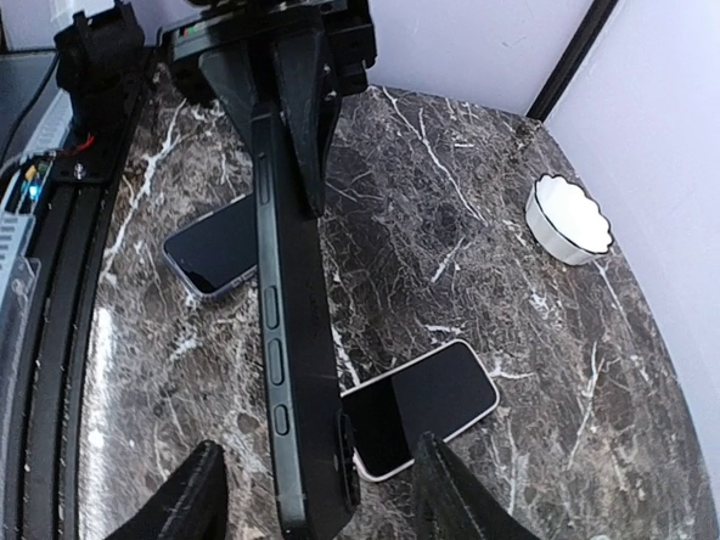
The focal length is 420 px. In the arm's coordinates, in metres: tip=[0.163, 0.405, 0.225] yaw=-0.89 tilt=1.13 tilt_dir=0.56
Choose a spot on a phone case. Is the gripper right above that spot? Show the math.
Phone case: pixel (315, 482)
Where the gripper would land: (320, 460)
Offset right in the image ≈ -0.001 m
Offset up in the image ≈ -0.006 m
Image right, in the arm's axes = (cos(yaw), sin(yaw)) = (cos(-0.89), sin(-0.89)) = (0.629, -0.777)
Image up, in the arm's axes = (-sin(yaw), cos(yaw)) = (0.777, 0.629)
Move = offset right · image right + offset up · image up = -0.001 · (0.629, -0.777) + (-0.006) · (0.777, 0.629) = (-0.005, -0.003) m
Goal = tip + move = (0.163, 0.405) + (-0.005, -0.003) = (0.158, 0.402) m
Distance to move = √((-0.005)² + (-0.003)²) = 0.006 m
Lined up (within 0.02 m)? 0.006 < 0.02, so yes
